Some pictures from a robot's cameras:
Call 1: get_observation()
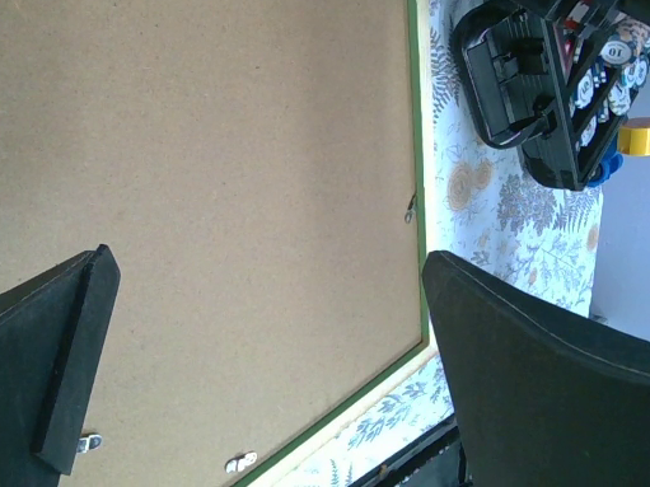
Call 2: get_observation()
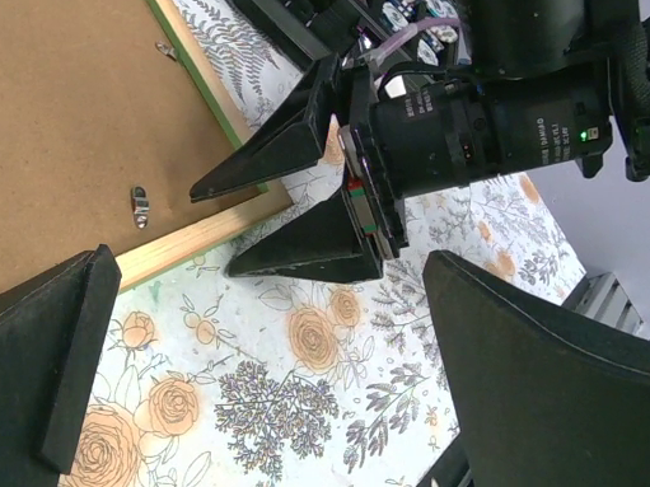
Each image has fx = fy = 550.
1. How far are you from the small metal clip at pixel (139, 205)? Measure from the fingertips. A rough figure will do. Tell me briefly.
0.15 m in a straight line.
